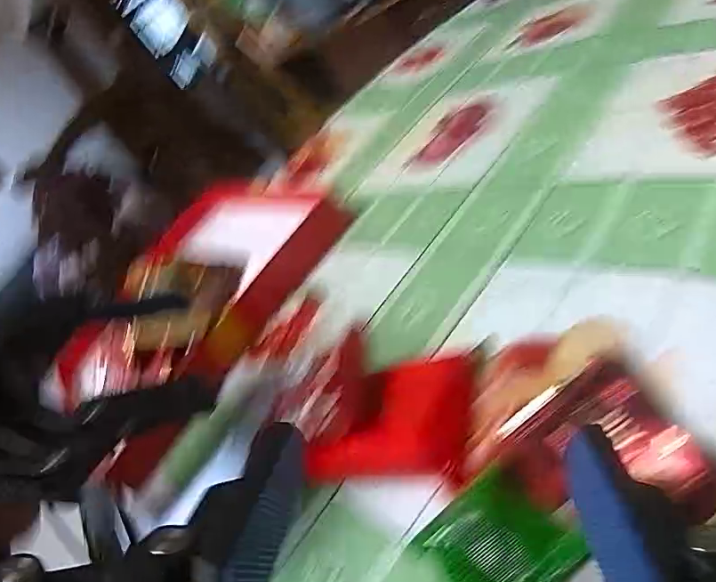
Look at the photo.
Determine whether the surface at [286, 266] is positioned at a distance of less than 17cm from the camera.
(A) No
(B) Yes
A
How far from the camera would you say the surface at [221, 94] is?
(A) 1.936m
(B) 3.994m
B
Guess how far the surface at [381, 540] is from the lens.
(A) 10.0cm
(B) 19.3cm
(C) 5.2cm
B
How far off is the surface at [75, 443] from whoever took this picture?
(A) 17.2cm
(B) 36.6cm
A
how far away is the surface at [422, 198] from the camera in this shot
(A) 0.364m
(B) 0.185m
A
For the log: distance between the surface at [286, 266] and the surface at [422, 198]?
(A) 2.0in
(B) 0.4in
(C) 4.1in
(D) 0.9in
C
